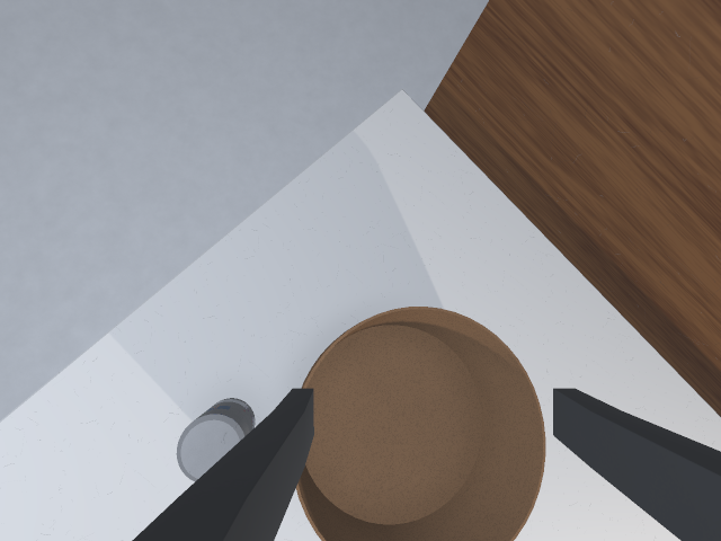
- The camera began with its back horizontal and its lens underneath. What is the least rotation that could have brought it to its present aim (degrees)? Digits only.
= 15
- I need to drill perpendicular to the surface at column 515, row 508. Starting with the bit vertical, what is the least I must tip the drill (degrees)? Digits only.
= 88
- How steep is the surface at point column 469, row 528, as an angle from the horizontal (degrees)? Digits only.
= 86
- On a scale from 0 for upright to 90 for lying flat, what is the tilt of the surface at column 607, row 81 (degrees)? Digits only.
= 0
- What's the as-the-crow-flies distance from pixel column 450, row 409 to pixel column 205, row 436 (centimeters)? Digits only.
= 29.1
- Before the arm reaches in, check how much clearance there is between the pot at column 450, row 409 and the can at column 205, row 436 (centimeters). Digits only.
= 3.6
